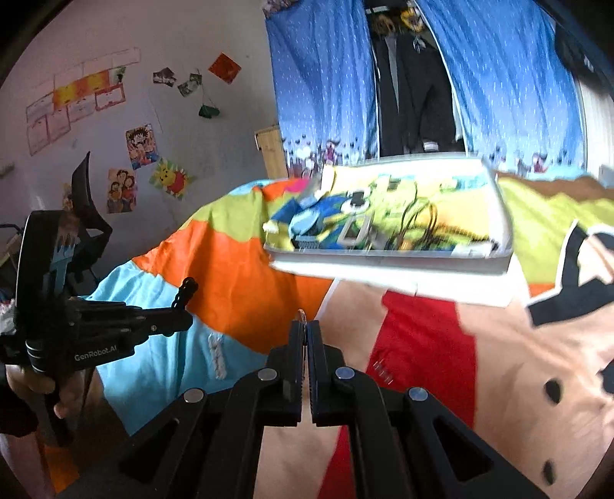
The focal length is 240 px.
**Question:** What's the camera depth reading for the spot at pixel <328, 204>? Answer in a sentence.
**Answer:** I'd say 443 millimetres.

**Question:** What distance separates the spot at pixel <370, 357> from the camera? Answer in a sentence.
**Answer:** It's about 229 millimetres away.

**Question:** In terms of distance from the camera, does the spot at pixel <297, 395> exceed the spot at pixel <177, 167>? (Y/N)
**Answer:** N

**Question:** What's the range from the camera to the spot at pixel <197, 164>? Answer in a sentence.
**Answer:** I'd estimate 1909 millimetres.

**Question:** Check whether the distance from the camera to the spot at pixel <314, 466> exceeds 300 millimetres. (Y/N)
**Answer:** N

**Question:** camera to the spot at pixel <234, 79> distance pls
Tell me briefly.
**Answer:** 1875 millimetres or so.

